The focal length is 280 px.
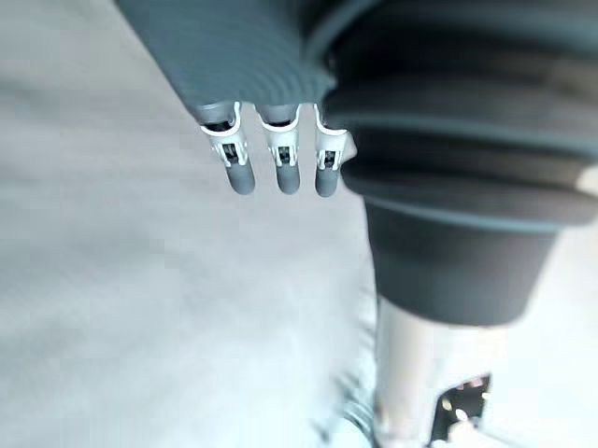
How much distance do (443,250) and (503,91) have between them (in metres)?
0.07

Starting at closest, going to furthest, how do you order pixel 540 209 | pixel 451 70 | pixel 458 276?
1. pixel 451 70
2. pixel 540 209
3. pixel 458 276

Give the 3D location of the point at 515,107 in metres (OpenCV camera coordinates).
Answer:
(0.032, -0.019, 0.044)

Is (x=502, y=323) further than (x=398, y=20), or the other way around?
(x=502, y=323)

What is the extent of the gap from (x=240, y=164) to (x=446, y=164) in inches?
5.68

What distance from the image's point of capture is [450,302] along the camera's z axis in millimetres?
121

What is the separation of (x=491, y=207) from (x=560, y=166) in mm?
20

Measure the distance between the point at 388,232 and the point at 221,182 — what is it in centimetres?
49.6

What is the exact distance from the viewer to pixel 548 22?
2.22 inches

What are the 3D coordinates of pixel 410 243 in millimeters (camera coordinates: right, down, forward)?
(41, 4, 115)

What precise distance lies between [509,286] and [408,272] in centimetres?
3.7

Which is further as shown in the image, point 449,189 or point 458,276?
point 458,276

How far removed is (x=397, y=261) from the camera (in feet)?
0.41

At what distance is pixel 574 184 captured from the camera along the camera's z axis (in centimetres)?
8.2

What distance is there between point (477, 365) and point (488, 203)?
315 millimetres

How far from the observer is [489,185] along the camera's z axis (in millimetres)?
78

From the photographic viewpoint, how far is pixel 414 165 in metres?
0.06

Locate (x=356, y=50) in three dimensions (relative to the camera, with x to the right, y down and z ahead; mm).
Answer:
(9, -34, 54)

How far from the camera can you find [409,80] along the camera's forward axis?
0.155 ft

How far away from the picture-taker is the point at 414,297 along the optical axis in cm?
13.0

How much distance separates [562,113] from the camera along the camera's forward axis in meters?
0.06

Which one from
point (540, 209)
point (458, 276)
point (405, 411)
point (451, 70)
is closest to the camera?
point (451, 70)

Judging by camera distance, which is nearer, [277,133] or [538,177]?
[538,177]
